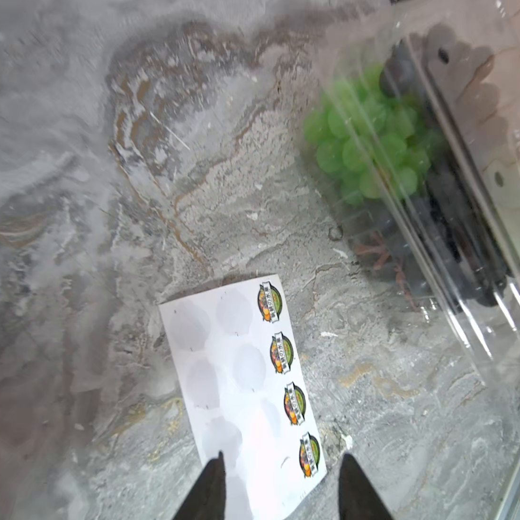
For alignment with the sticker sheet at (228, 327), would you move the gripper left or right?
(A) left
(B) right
A
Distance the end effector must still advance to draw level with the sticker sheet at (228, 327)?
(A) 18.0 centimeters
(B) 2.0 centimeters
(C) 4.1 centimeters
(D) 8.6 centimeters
D
